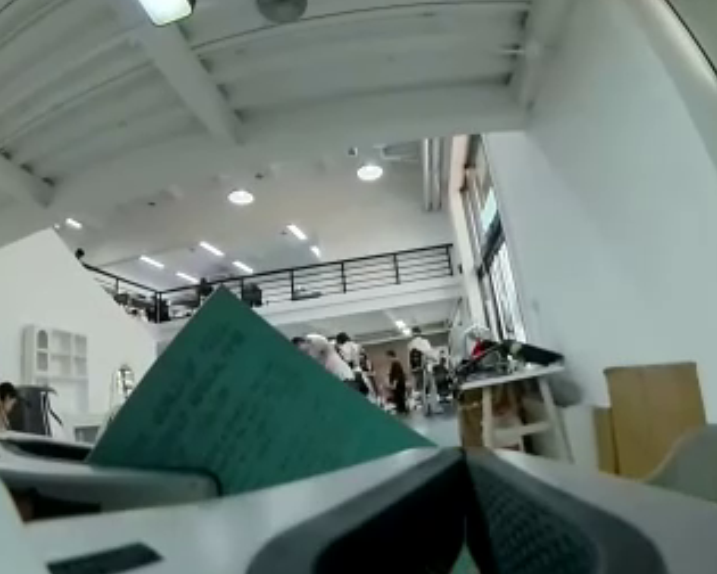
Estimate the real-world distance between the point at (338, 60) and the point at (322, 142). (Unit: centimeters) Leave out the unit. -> 49.9
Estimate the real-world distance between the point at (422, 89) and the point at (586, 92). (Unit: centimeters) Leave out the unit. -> 110.7
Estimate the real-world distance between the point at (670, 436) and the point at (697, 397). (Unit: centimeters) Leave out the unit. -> 24.3
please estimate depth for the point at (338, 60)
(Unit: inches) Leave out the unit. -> 71.6
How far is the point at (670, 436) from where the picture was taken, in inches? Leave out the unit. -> 35.1
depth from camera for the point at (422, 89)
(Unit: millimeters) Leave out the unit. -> 2044
